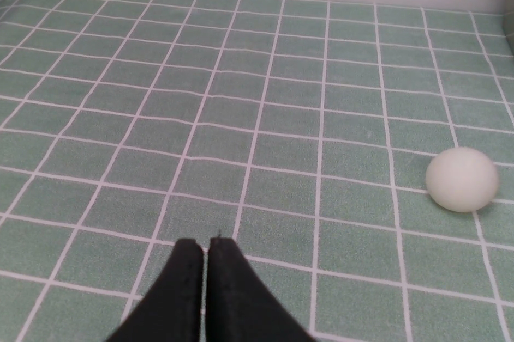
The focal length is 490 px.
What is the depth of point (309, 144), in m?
0.341
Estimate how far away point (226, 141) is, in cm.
34.4
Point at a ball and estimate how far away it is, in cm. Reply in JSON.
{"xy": [461, 179], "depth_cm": 28.2}
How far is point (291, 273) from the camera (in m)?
0.265
